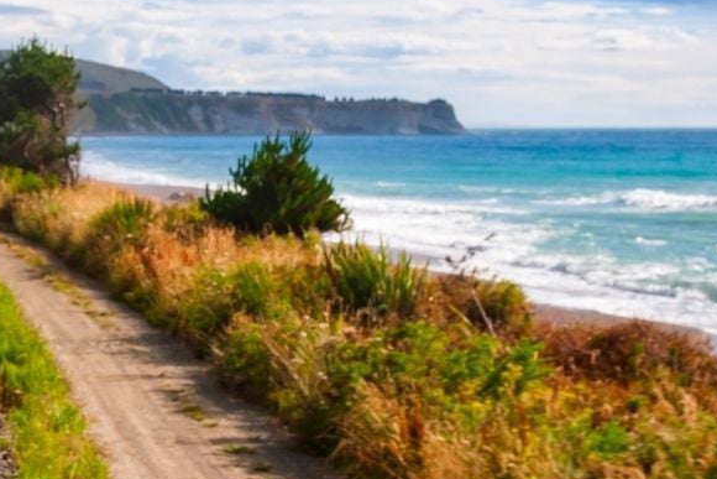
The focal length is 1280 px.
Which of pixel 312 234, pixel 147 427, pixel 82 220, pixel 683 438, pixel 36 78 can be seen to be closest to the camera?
pixel 683 438

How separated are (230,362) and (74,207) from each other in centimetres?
1126

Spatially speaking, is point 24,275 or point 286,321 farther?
point 24,275

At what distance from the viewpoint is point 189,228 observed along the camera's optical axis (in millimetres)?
17092

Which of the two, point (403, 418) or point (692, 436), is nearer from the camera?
point (692, 436)

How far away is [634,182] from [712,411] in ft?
217

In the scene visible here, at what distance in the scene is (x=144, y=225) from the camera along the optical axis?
17.7 meters

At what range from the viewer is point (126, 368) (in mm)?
11491

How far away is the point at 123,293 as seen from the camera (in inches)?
615

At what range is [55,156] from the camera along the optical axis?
31795mm

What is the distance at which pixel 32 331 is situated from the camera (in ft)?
39.5

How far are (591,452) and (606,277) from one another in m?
18.3

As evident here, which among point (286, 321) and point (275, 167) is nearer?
point (286, 321)

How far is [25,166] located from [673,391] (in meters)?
25.3

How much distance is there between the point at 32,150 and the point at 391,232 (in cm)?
1020

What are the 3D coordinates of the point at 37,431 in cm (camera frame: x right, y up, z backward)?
(-205, -122, -823)

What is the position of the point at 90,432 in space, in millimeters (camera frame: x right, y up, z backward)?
(-1902, -1365, -9177)

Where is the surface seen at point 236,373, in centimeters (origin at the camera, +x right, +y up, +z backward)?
(-103, -113, -1095)

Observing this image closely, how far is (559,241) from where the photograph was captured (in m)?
33.7

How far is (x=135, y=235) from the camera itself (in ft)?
55.9

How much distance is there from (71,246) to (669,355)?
445 inches

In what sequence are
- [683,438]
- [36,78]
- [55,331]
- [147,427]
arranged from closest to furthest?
1. [683,438]
2. [147,427]
3. [55,331]
4. [36,78]

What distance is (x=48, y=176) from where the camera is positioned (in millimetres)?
29780
